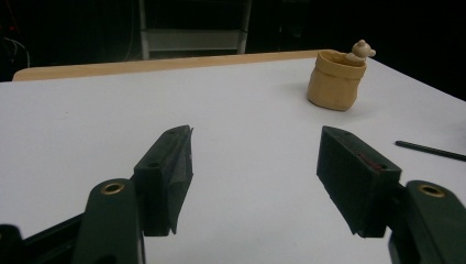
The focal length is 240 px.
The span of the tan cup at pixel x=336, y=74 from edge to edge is 71 mm.
